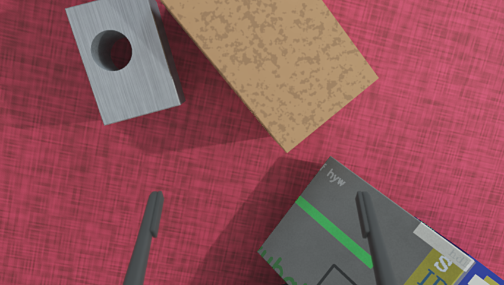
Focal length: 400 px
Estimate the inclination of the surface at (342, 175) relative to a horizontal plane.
about 45°
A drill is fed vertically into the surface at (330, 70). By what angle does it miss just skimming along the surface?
about 90°
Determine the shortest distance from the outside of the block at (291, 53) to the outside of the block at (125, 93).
about 0.4 cm
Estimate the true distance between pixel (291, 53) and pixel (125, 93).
about 9.0 cm
